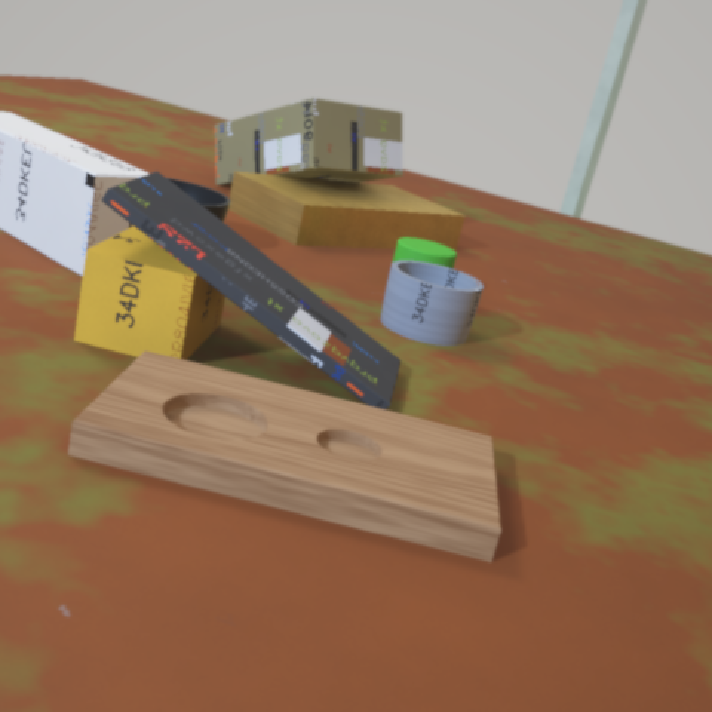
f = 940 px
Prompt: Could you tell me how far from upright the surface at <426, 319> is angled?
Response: About 3 deg

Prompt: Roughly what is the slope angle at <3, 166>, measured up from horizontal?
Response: About 90 deg

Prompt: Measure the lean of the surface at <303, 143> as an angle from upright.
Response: About 0 deg

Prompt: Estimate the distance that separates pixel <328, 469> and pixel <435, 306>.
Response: About 16 centimeters

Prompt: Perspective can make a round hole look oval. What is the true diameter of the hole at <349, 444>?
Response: About 2 centimeters

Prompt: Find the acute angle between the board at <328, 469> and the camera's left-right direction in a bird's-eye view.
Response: About 6 deg

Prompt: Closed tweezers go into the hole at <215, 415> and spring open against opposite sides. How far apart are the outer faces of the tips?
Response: About 3 centimeters

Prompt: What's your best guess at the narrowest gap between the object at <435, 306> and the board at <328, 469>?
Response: About 11 centimeters

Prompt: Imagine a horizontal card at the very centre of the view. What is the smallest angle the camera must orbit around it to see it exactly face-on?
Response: About 71 deg

